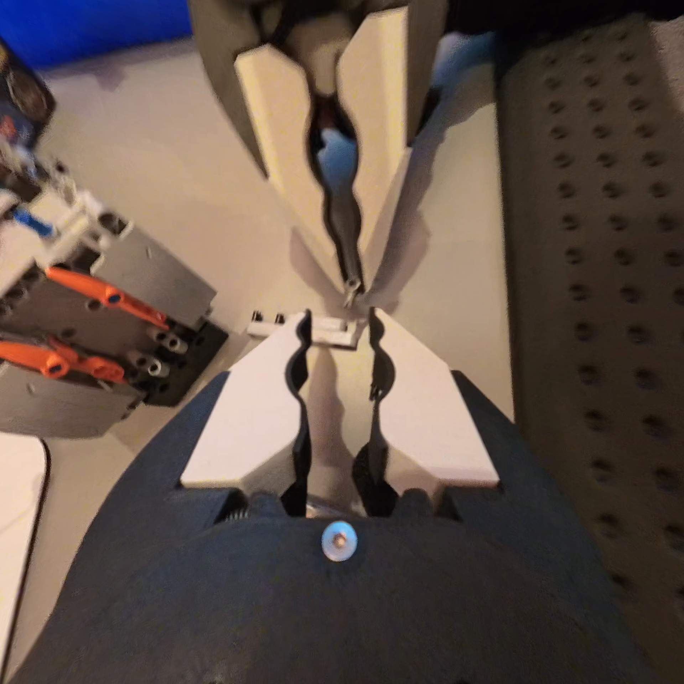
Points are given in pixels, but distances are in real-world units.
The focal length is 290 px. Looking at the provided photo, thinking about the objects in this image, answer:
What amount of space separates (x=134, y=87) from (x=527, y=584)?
0.431 meters

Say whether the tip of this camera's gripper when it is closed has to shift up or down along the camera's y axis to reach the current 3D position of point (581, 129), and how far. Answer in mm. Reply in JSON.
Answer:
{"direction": "up", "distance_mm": 114}

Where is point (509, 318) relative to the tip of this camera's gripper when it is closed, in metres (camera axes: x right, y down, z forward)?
(0.099, 0.001, 0.019)

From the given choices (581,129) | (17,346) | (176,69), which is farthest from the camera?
(176,69)

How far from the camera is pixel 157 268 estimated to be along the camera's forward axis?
0.123m

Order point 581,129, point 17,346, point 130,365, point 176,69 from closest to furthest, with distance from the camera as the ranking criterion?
point 17,346
point 130,365
point 581,129
point 176,69

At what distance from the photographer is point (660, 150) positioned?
0.539 feet

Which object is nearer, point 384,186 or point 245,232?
point 384,186

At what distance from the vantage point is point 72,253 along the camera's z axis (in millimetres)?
103

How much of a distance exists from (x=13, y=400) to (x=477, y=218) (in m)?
0.249

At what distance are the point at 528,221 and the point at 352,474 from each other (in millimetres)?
178

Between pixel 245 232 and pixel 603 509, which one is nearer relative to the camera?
pixel 603 509

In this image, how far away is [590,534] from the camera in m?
0.121

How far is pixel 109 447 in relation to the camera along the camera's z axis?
0.180m

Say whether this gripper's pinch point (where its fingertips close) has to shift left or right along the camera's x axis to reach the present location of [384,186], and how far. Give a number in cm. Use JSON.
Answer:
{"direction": "right", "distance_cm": 1.8}

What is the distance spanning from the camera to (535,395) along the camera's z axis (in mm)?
146

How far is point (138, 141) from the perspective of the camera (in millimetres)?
255

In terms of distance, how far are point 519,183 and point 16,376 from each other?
26.5cm

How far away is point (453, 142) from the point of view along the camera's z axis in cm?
21.0

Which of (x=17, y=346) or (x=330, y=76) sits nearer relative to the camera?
(x=17, y=346)

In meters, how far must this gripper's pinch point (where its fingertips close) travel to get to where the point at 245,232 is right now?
0.114

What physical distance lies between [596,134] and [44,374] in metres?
0.307

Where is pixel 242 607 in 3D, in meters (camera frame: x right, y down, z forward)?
(-0.015, 0.039, 0.042)

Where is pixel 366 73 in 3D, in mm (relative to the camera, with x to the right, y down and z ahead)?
(9, -101, 108)

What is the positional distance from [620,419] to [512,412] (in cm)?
4.3

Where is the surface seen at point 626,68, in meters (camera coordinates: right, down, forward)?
(0.182, -0.174, 0.183)

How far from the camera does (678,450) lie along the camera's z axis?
0.124m
